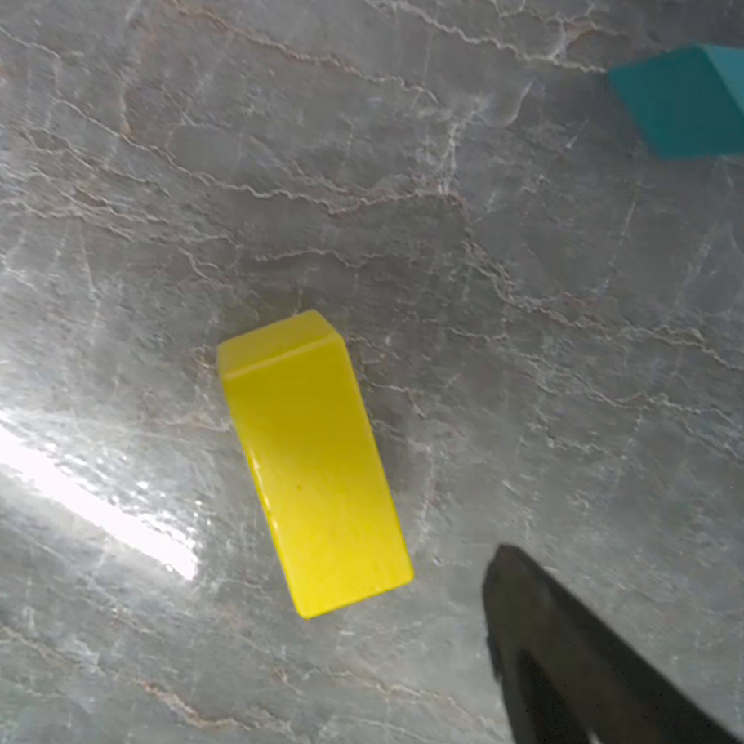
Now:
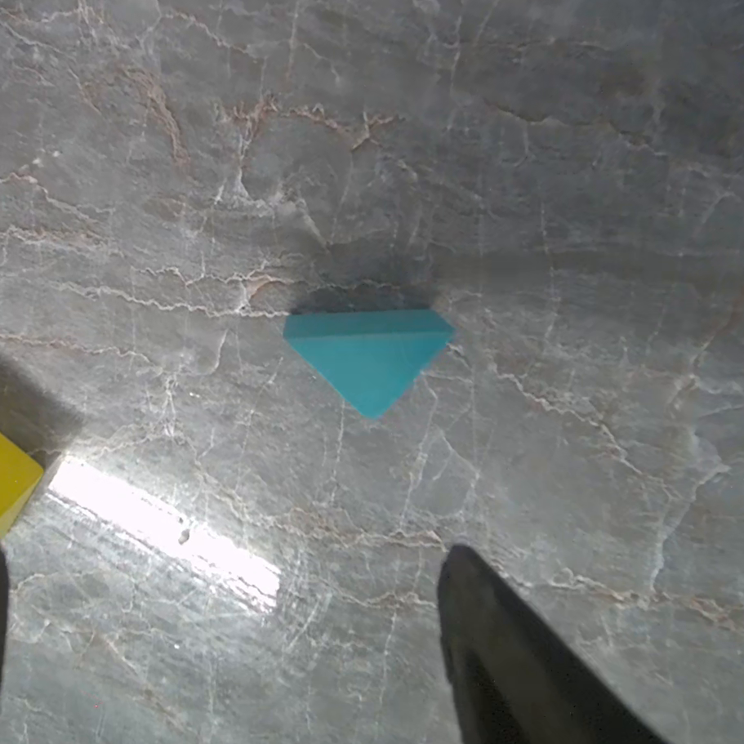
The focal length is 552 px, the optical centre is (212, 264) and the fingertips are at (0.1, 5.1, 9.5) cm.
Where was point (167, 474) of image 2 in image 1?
[429, 238]
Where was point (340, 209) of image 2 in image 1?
out of view
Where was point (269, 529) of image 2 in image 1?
[531, 313]
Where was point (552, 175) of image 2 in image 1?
out of view
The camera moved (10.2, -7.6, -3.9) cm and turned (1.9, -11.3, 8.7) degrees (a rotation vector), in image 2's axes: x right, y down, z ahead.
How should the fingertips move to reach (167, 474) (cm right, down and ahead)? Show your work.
Match in image 1: (429, 238)
Lens distortion: small
Corrected for the turn = (429, 238) rotated by (-1.9, 11.3, -8.7) degrees = (560, 210)
Parallax in x = 560 - 167 = 393 px
Pixels from centre = 560 - 212 = 348 px
Depth = (focal length * move right - pixels from centre * move ahead) / parallax = (552 * 10.2 - 348 * (-3.9)) / 393 = (5630.4 - (-1357.2)) / 393 = 6987.6 / 393 = 17.8 cm
Right of the camera ≈ -1.5 cm
Down from the camera ≈ 6.3 cm
Offset = (right, down, depth) - fingertips = (-1.5, 6.3, 17.8) - (0.1, 5.1, 9.5) = (-1.6, 1.2, 8.3) cm
Would the fingertips close on that exact spot? no
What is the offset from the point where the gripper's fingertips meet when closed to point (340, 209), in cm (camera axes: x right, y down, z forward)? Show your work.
Match in image 1: out of view, so can't triangulate
Estimated depth ≈ 16.1 cm
Right of the camera = (x - centre x) * depth / focal length = (340 - 212) * 16.1 / 552 = 3.7 cm
Down from the camera = (y - centre y) * depth / focal length = (209 - 264) * 16.1 / 552 = -1.6 cm
Offset = (right, down, depth) - fingertips = (3.7, -1.6, 16.1) - (0.1, 5.1, 9.5) = (3.6, -6.7, 6.6) cm
Would the fingertips close on that exact spot? no
